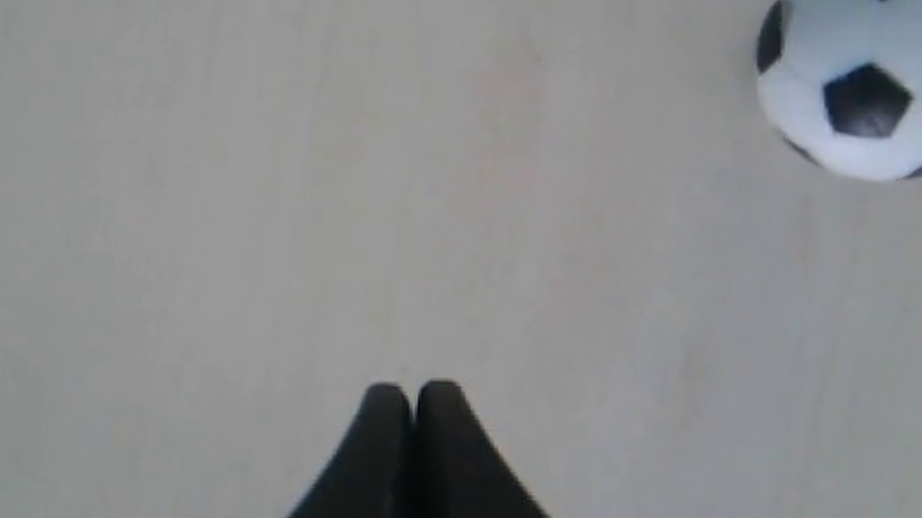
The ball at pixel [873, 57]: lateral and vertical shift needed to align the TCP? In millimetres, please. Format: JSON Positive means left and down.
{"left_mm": -59, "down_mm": -52}
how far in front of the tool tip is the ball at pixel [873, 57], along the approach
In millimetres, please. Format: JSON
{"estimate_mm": 10}
